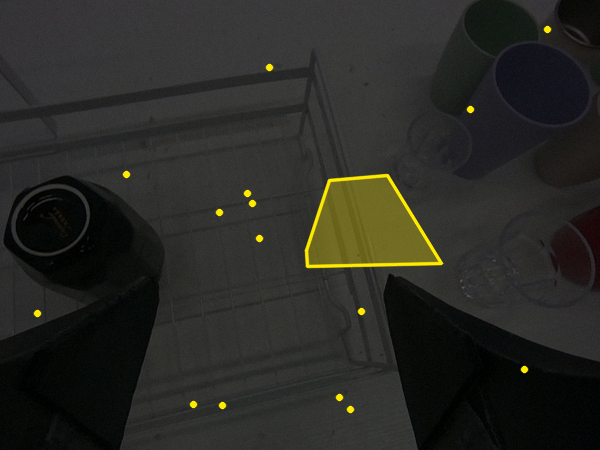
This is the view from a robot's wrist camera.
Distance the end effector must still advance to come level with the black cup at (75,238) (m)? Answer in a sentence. I'd say 0.075 meters.
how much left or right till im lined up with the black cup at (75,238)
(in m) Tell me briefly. Around 0.120 meters left.
